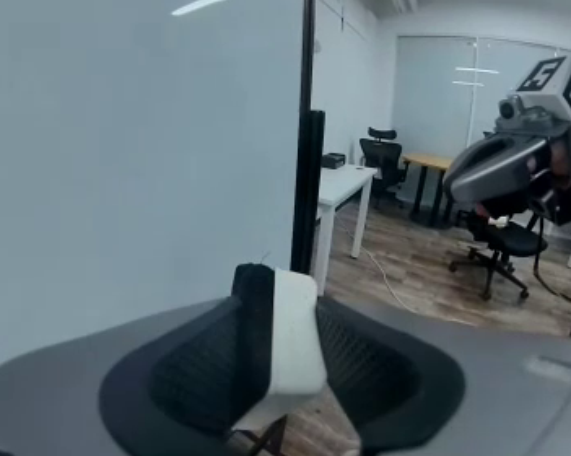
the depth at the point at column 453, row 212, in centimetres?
Approx. 279.2 cm.

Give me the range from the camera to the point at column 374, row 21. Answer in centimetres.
Approx. 247.6 cm.

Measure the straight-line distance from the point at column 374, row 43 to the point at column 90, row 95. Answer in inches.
Approx. 146.4 in.

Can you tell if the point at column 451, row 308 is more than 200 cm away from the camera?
No.

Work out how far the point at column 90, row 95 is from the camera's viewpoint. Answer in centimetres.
Approx. 8.7 cm.

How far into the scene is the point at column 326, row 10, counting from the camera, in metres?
Approx. 1.635 m.

